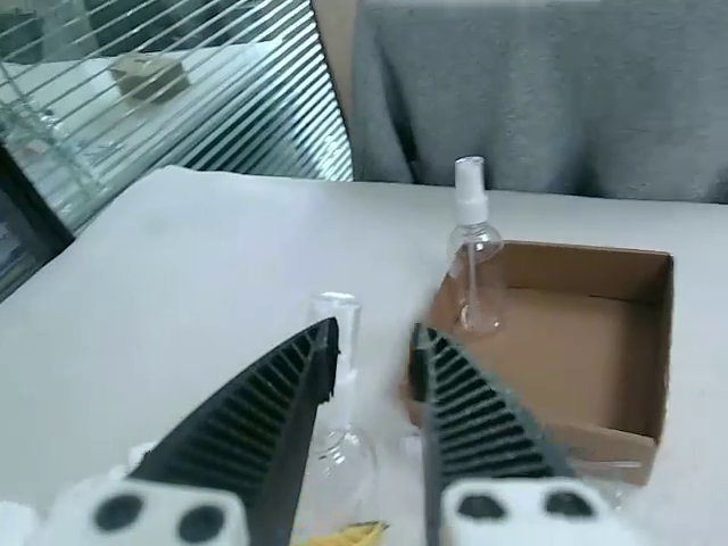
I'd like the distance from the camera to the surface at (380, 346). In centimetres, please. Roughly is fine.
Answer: 47
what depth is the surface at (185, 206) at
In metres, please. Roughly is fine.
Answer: 0.77
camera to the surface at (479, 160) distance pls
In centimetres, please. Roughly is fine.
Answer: 37
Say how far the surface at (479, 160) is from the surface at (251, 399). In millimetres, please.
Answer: 308
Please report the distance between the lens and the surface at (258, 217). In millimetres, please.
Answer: 702
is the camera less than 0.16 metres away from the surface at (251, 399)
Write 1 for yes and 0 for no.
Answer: 1
